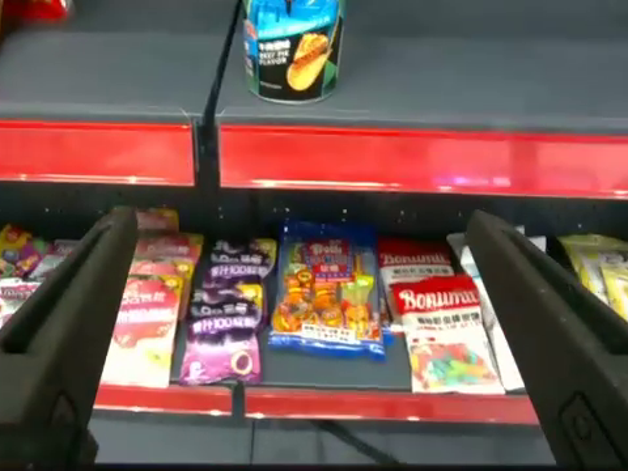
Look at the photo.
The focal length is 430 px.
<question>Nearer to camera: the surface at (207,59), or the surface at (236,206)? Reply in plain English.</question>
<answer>The surface at (207,59) is closer.</answer>
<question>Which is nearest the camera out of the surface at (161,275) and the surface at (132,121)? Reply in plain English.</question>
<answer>The surface at (132,121) is the nearer one.</answer>
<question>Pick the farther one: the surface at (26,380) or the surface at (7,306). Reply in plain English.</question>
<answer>I'd go with the surface at (7,306).</answer>
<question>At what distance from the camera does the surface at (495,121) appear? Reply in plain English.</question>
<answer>0.281 m or so.</answer>
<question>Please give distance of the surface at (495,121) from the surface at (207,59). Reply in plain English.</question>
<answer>0.209 m or so.</answer>
